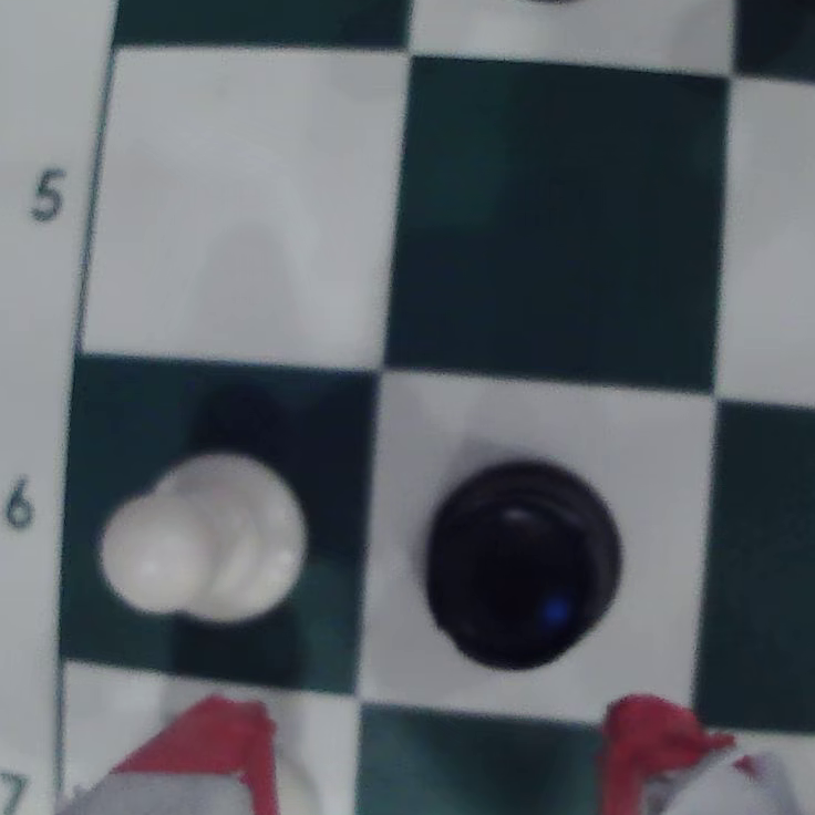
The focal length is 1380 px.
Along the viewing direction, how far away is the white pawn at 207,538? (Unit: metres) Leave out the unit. 0.125
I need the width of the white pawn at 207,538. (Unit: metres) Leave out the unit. 0.018
